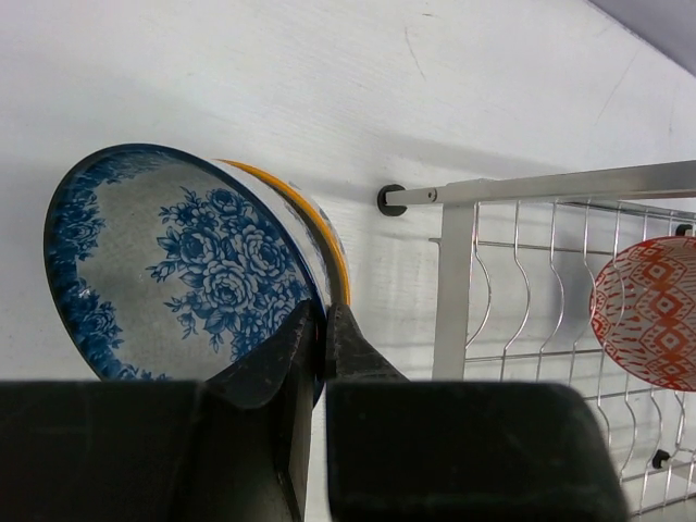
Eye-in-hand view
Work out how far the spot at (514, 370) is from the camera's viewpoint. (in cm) The depth is 37.9 cm.
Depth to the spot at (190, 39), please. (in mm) That's 251 mm.
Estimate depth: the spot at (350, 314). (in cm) Somewhere near 12.9 cm.
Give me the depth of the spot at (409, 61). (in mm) Estimated at 314 mm.
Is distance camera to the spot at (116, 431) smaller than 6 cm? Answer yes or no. yes
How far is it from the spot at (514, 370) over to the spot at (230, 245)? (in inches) That's roughly 12.1 in.
